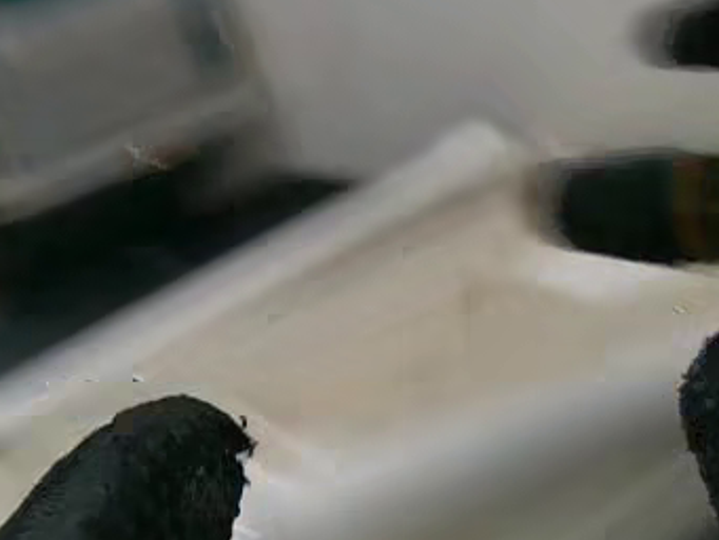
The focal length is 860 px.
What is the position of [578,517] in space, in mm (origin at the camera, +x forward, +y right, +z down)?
(280, 74, 84)

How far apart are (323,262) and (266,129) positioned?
0.408 m

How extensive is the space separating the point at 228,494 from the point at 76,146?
2.504ft

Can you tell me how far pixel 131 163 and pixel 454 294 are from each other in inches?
16.22

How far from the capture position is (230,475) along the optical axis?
0.097 metres

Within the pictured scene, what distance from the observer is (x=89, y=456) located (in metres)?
0.080

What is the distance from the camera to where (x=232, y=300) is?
52.0 cm

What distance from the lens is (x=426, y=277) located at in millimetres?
531

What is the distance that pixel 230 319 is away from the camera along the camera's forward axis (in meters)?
0.515

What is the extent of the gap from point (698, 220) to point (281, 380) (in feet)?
0.966

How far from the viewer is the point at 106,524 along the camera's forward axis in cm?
6.9

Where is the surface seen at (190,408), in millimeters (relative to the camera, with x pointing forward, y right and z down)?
(93, -18, 15)

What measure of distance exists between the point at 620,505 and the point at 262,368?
237 mm

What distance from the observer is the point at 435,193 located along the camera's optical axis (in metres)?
0.587

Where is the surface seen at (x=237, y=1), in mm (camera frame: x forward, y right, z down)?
(870, -118, -260)

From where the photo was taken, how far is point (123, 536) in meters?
0.070

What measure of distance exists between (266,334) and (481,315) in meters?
0.129

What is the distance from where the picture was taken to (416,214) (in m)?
0.580
